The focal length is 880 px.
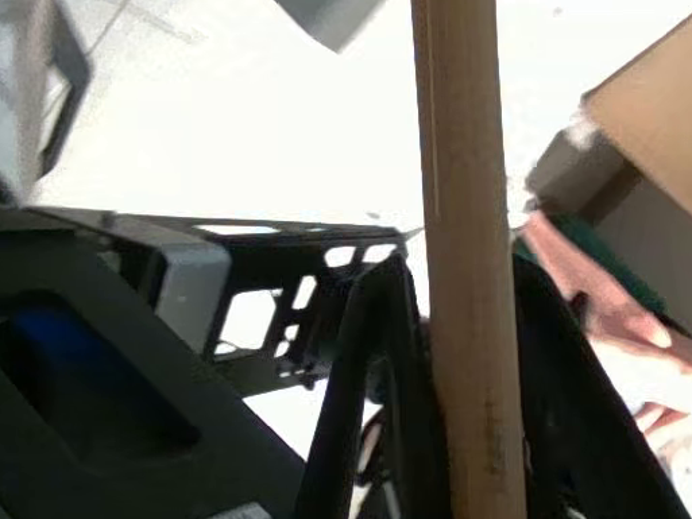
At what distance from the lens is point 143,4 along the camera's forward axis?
4.026 ft

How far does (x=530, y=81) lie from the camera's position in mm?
1898

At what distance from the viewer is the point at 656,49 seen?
206.6 cm

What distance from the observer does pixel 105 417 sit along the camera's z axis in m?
0.461

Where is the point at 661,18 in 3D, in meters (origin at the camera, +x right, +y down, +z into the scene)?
(0.711, -0.543, 2.008)

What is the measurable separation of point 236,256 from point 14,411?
26.4cm

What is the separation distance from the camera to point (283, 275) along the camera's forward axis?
0.671 meters

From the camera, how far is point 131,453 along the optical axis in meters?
0.446

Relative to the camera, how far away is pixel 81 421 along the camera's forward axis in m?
0.479

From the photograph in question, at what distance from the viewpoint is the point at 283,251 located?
2.147 feet

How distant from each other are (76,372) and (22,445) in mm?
123

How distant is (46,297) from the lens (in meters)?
0.477

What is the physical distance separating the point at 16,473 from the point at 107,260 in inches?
8.39

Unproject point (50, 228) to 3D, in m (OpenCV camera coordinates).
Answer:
(-0.177, -0.018, 0.529)

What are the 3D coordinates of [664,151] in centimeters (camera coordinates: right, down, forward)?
(72.0, -24.2, 199.9)
